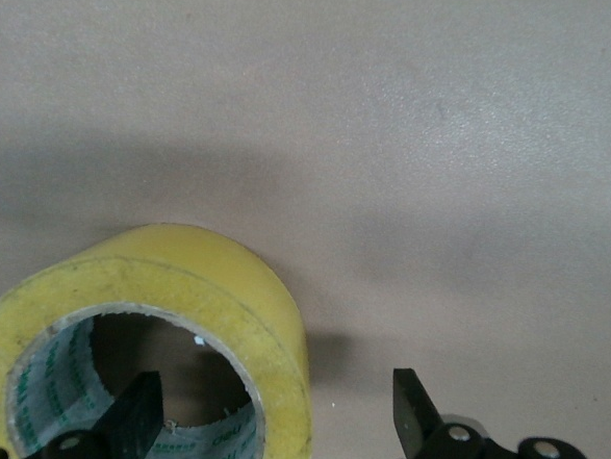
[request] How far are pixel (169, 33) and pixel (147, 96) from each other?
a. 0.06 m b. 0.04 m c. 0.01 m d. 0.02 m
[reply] d
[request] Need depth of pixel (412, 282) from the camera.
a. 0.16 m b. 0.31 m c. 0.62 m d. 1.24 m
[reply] a
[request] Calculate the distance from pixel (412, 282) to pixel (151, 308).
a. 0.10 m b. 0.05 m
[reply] a
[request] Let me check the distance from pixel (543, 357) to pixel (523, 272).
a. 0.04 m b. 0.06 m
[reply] a
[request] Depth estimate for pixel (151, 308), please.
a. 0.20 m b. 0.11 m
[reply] b
